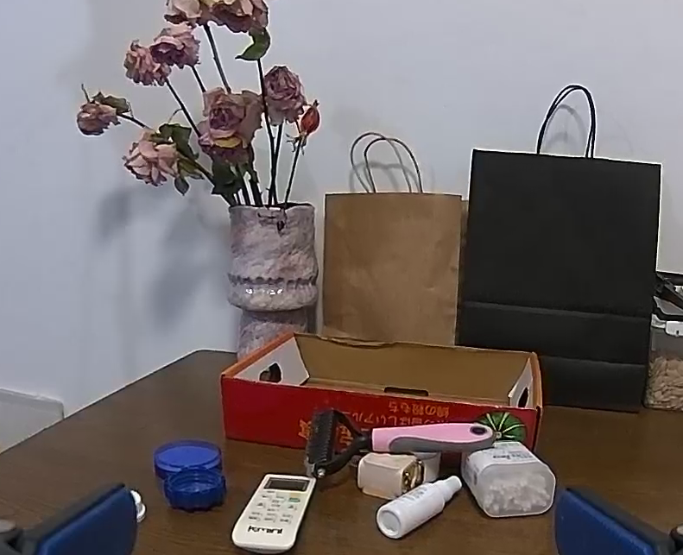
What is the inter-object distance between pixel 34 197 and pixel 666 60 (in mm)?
1134

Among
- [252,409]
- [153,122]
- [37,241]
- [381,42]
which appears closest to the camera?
[252,409]

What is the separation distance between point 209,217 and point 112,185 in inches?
8.24

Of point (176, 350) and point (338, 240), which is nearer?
point (338, 240)

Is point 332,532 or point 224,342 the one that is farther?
point 224,342

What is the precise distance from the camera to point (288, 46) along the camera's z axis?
974mm

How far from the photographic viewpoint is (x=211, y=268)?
1.060 metres

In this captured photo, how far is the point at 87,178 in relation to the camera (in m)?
1.114

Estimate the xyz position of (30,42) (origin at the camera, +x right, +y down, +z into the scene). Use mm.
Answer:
(-617, -482, 1120)

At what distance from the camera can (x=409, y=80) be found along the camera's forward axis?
928 mm

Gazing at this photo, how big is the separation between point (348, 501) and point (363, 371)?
1.070 feet

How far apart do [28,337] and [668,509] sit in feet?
3.863

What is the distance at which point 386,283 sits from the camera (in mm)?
904

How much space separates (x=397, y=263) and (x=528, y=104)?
0.302 m

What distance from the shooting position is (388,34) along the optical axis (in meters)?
0.927

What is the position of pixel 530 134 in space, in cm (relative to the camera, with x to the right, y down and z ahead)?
(27.1, -21.1, 88.8)

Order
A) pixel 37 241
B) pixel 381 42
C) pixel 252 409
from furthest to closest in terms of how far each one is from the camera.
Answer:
pixel 37 241 → pixel 381 42 → pixel 252 409

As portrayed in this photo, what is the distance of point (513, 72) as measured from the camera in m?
0.883

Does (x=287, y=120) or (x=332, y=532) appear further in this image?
(x=287, y=120)

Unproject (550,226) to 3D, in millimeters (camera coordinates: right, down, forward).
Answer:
(267, -68, 793)

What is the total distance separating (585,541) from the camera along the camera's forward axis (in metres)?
0.112

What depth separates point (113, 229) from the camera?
43.66 inches

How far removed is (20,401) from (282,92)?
2.933 ft
